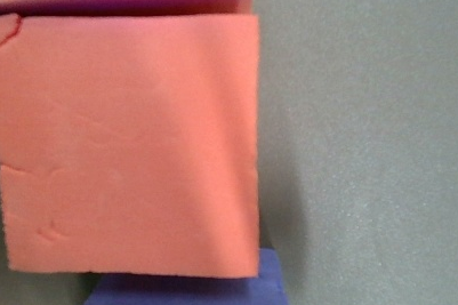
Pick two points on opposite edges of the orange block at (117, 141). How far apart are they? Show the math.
Real size ≈ 5.8 cm
Endpoints: (117, 18), (117, 271)
Size in the image = 271 − 18 = 253 px
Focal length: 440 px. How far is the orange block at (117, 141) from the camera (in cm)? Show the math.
Depth = focal length × real size / size in the image = 440 × 5.8 / 253 = 10.1 cm
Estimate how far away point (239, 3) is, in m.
0.098
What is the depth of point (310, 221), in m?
0.161
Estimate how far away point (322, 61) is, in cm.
14.7
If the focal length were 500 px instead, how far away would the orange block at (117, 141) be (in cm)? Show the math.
Depth = focal length × real size / size in the image = 500 × 5.8 / 253 = 11.5 cm
